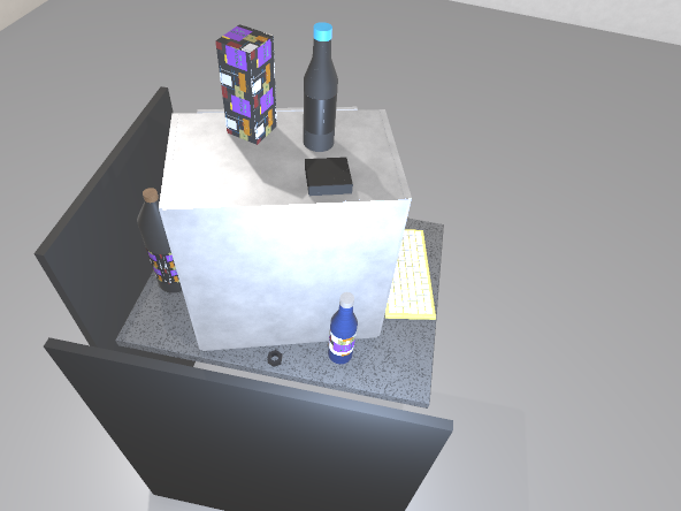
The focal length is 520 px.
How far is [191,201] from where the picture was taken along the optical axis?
0.881 metres

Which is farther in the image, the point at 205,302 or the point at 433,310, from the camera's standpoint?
the point at 433,310

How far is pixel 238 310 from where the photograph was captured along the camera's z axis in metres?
1.118

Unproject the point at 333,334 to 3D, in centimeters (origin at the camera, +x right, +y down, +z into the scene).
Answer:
(-1.6, 17.4, 114.8)

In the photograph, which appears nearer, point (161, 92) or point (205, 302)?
point (205, 302)

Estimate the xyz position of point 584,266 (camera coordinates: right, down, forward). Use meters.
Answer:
(1.179, 0.053, 2.491)

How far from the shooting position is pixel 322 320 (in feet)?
3.911

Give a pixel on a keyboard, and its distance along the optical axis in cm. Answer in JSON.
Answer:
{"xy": [411, 281], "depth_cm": 138.0}

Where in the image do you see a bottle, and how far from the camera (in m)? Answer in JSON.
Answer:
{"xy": [343, 330], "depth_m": 1.120}

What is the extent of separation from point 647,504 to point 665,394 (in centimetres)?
47.9

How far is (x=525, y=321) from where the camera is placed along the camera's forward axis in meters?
2.265

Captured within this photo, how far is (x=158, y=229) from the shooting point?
1.150 meters

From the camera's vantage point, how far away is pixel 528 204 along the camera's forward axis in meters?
2.745

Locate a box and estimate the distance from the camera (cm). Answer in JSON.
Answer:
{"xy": [328, 176], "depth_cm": 90.8}

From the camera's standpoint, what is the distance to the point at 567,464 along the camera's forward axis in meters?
1.880

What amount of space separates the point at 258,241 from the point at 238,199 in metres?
0.097

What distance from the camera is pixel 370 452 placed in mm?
1077

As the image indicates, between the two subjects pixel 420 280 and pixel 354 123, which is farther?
pixel 420 280

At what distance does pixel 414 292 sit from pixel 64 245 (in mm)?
821

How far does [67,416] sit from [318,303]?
128.6 centimetres
